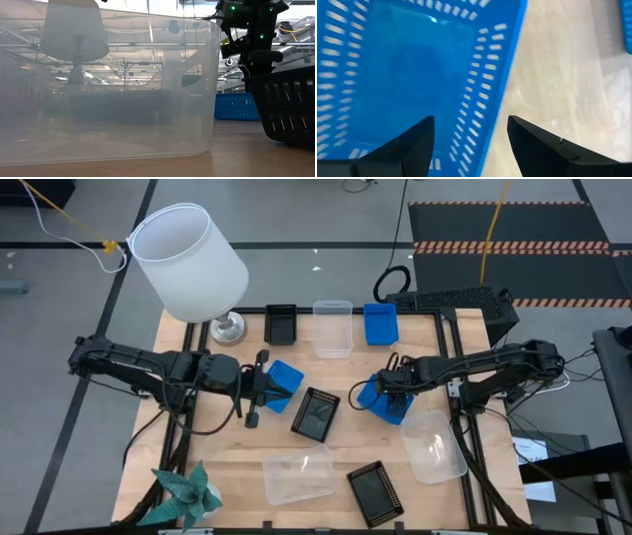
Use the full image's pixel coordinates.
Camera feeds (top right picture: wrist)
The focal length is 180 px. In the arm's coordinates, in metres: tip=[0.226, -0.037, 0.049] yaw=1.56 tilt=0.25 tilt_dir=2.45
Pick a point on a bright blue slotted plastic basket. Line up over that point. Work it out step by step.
Bright blue slotted plastic basket: at (402, 74)
Going straight down, the gripper lands at: (455, 102)
Error right in the image ≈ -0.044 m
Error up in the image ≈ 0.026 m
Image right, in the arm's axes = (cos(yaw), sin(yaw)) = (cos(1.56), sin(1.56)) = (0.011, 1.000)
Image up, in the arm's axes = (-sin(yaw), cos(yaw)) = (-1.000, 0.011)
Move = error right × image right + error up × image up = -0.044 × (0.011, 1.000) + 0.026 × (-1.000, 0.011) = (-0.026, -0.044) m
Target = tip + move = (0.226, -0.037) + (-0.026, -0.044) = (0.200, -0.081) m
Length of the move = √((-0.026)² + (-0.044)²) = 0.051 m
Lined up already (within 0.02 m)? 0.051 ≥ 0.02, so no
